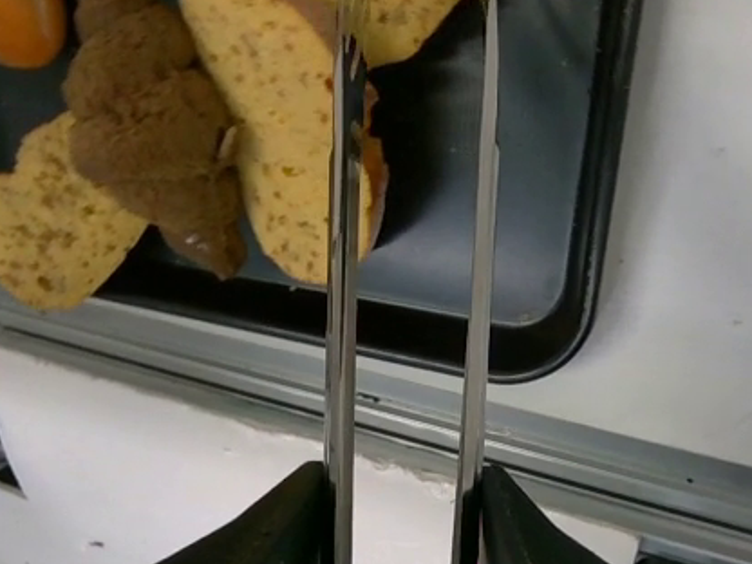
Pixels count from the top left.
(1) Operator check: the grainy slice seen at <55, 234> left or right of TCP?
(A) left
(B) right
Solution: A
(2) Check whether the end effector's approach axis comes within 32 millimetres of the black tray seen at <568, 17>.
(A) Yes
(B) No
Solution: B
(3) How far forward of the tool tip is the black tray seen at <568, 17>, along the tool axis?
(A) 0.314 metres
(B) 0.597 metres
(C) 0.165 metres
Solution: C
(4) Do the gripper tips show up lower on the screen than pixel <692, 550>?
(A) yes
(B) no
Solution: B
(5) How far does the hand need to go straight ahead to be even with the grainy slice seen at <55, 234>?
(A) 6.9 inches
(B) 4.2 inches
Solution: A
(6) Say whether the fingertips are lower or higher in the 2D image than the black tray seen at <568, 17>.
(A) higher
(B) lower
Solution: B
